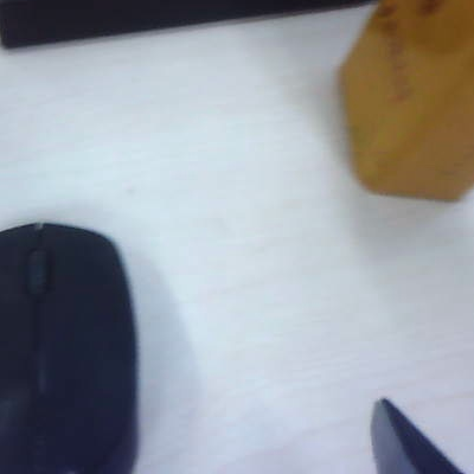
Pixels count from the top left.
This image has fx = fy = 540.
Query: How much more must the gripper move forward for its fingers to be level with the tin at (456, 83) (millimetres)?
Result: 125 millimetres
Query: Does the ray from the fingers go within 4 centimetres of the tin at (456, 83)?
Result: nope
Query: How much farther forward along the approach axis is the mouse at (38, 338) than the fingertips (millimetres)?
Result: 56 millimetres
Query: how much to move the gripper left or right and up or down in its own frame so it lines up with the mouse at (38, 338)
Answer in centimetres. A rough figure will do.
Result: left: 5 centimetres; down: 4 centimetres
